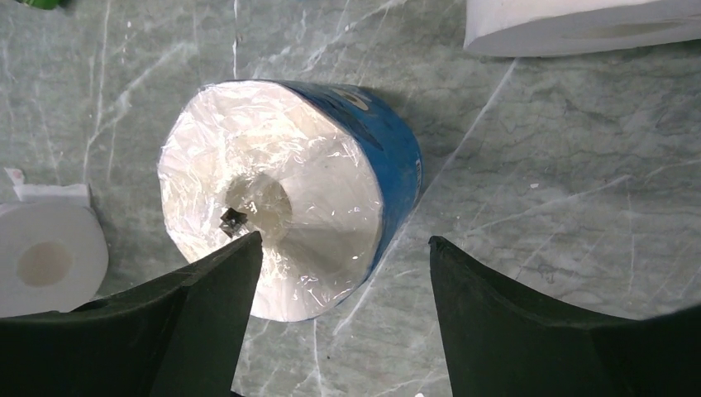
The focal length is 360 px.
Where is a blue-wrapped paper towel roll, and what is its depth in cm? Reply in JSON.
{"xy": [290, 155], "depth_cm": 14.2}
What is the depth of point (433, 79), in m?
0.214
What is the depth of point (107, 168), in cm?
32.9
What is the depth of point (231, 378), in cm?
11.7
